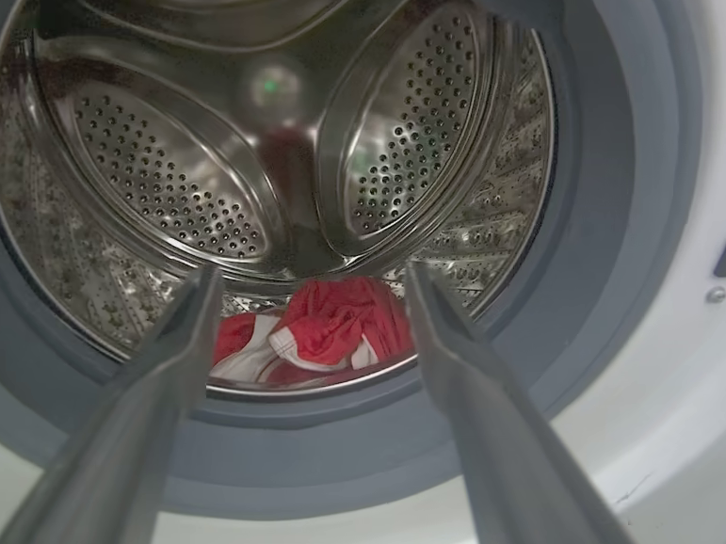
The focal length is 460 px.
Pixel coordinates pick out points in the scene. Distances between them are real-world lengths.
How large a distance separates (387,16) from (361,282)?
0.28 meters

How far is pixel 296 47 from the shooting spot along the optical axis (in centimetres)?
47.9

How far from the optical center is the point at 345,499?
0.900 feet

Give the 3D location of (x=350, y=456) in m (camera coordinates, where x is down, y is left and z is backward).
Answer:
(0.110, 0.008, -0.283)

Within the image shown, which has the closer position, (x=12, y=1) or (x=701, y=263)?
(x=12, y=1)

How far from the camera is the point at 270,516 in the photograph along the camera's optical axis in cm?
27.4

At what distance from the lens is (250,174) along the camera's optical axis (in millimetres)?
544

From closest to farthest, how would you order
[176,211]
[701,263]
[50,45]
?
[701,263]
[50,45]
[176,211]

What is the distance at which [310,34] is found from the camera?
1.557ft

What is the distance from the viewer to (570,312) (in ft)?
0.78

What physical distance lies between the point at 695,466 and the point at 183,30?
0.54 meters

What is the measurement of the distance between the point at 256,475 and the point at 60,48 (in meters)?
0.48

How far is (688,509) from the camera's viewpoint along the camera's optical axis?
0.988 ft

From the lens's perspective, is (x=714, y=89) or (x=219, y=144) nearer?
(x=714, y=89)

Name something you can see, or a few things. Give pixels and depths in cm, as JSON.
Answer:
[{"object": "perforated steel drum", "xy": [166, 186], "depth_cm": 55.8}]

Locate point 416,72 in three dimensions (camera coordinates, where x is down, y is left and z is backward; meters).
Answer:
(-0.228, -0.061, -0.526)

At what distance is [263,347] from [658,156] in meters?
0.31

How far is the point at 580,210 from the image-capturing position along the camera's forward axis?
233 mm
